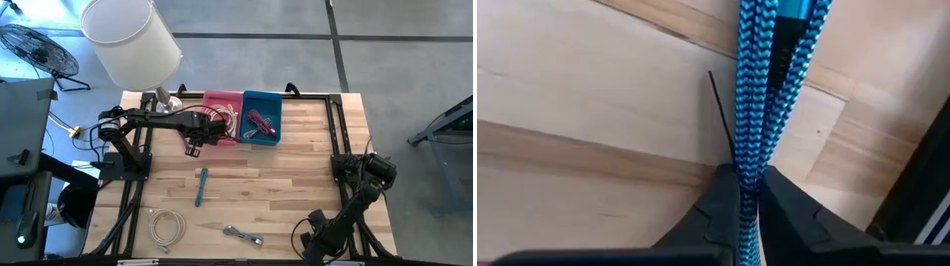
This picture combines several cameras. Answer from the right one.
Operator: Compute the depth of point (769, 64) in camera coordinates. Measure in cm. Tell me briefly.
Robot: From the viewpoint of this photo, point (769, 64) is 8.4 cm away.
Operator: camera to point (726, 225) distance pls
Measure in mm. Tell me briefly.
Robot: Point (726, 225) lies at roughly 66 mm from the camera.
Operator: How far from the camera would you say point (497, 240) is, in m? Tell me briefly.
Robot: From where the picture was taken, point (497, 240) is about 0.090 m away.
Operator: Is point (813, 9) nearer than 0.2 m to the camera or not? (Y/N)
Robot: Y.
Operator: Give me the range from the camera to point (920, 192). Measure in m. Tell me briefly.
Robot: The camera sees point (920, 192) at a depth of 0.130 m.
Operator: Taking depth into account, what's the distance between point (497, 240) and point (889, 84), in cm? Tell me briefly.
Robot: A string stretched from point (497, 240) to point (889, 84) would measure 13.1 cm.
